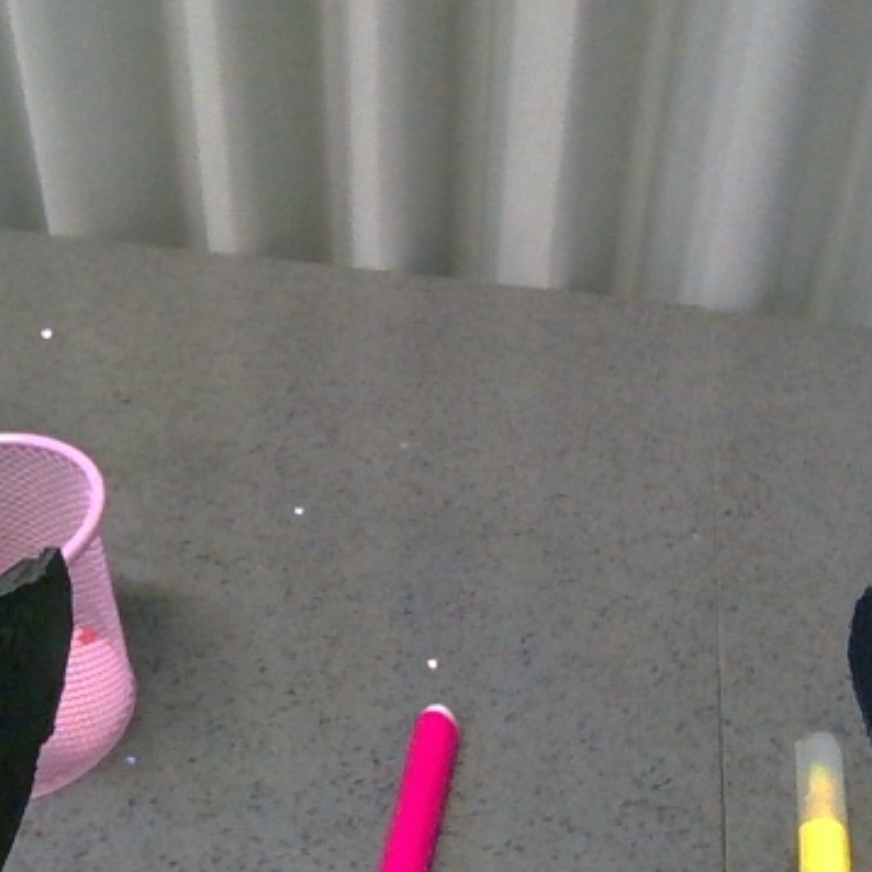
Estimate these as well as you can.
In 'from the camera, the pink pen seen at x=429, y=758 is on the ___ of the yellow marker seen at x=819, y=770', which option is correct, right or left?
Left
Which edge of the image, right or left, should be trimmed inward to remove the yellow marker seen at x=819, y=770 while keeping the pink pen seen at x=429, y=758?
Right
